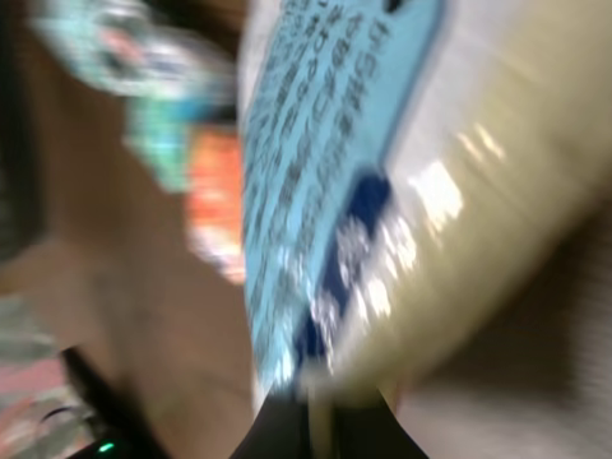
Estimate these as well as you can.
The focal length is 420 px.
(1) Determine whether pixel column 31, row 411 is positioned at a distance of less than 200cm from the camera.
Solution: yes
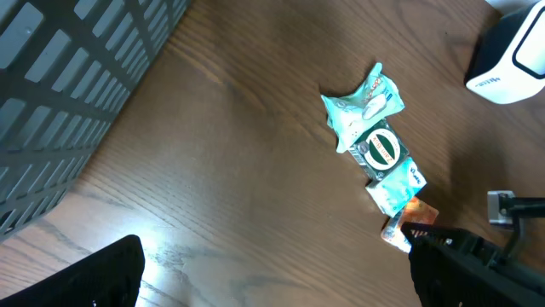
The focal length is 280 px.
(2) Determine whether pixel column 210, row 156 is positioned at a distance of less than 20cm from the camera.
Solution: no
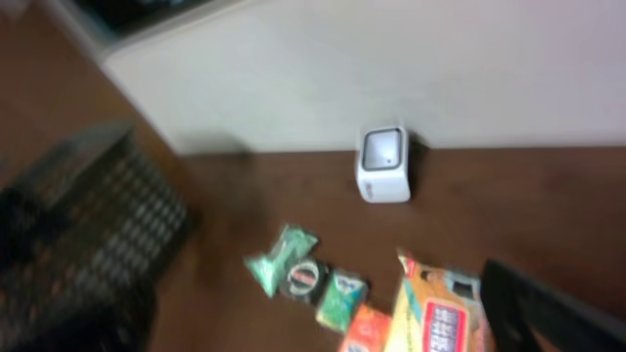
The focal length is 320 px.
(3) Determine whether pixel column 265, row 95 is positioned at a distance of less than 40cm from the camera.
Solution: no
